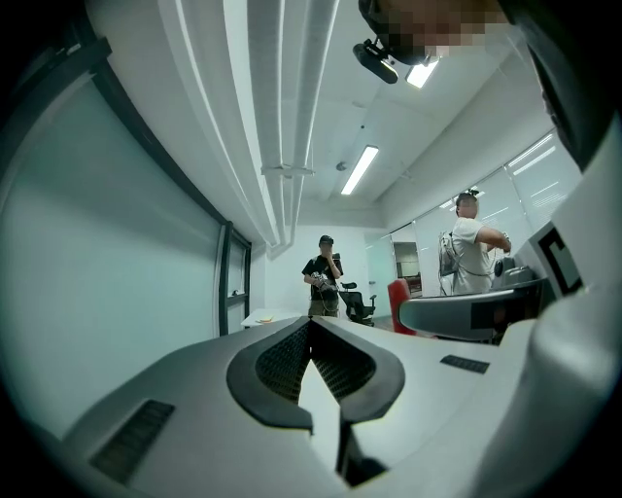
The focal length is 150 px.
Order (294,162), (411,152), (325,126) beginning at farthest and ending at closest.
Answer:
1. (411,152)
2. (325,126)
3. (294,162)

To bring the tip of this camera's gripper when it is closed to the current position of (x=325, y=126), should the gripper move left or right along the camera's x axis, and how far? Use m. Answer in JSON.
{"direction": "right", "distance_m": 0.199}

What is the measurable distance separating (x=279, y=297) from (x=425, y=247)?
3455 millimetres

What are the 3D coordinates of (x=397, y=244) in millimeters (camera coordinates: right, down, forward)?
(2478, -57, 3944)

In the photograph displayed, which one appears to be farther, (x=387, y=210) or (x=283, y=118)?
(x=387, y=210)

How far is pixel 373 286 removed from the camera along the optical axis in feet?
11.679

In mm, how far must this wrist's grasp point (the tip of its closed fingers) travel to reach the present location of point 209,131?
915

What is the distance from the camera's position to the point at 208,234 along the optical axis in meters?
1.213

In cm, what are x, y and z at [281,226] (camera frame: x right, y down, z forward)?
(-48.8, -32.9, 232.5)

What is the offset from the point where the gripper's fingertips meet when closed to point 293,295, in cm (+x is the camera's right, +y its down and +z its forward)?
(-41.5, 106.3, 316.2)

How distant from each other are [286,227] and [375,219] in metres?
2.570

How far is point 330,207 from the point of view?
398.8cm

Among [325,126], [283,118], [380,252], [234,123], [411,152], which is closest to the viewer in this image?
[234,123]

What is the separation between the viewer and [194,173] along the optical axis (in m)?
0.737

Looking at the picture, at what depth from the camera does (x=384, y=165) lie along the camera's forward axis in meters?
2.796

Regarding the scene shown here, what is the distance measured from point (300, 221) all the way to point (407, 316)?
3.754 meters

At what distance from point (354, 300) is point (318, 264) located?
4.622ft

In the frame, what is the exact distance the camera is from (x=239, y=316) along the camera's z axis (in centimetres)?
196.4

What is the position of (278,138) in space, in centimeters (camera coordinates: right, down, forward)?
(-21.4, -69.5, 81.3)

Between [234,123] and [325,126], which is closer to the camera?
[234,123]

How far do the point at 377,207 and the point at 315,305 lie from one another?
3.649 m

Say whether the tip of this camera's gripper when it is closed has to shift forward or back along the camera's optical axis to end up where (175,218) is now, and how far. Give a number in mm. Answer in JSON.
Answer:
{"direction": "forward", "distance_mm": 651}

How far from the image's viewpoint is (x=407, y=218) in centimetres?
323.1

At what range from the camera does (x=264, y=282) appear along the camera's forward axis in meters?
2.310

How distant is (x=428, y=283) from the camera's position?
267.5 centimetres

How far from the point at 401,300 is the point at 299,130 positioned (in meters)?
1.006

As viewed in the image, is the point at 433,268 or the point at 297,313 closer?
the point at 297,313
